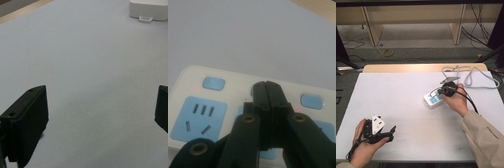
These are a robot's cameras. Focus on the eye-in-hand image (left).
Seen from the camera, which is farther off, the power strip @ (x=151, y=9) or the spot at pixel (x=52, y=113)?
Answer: the power strip @ (x=151, y=9)
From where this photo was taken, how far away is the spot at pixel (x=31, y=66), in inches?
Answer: 9.9 in
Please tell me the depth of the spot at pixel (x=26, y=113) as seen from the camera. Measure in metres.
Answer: 0.071 m
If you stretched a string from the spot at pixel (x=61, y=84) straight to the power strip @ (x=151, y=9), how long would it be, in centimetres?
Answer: 19.1 cm
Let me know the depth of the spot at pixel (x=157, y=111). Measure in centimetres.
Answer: 9.6 cm
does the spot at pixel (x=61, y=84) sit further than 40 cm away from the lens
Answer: no
